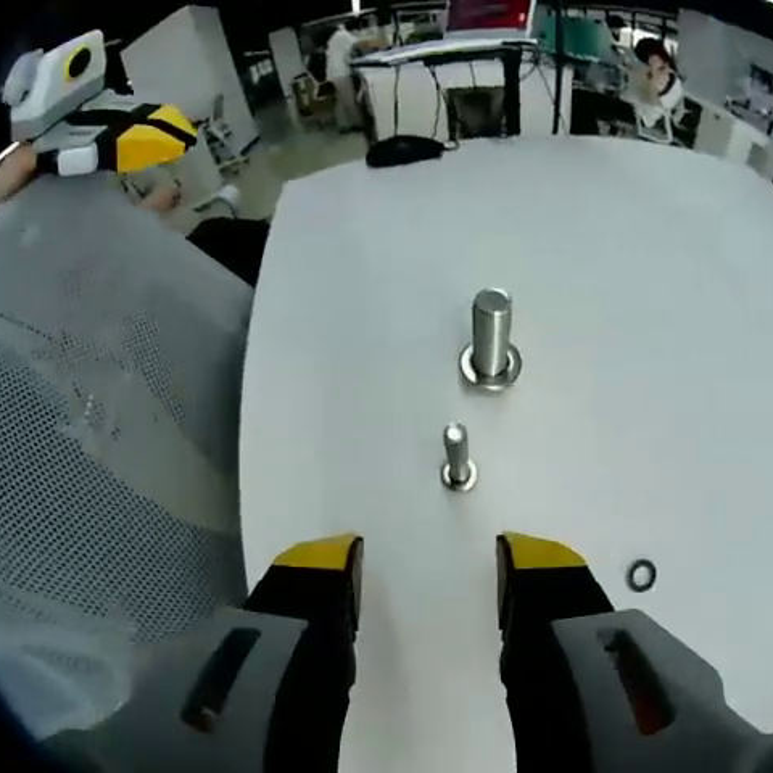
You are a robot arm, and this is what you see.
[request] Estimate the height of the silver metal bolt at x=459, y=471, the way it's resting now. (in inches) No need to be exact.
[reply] Around 2 inches
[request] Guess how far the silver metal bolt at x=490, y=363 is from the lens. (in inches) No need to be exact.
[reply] Around 7 inches
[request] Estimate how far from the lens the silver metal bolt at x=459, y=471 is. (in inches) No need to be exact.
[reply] Around 6 inches
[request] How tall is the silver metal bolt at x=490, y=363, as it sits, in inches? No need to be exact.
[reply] Around 3 inches
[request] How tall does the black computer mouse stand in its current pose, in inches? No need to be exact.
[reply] Around 1 inch
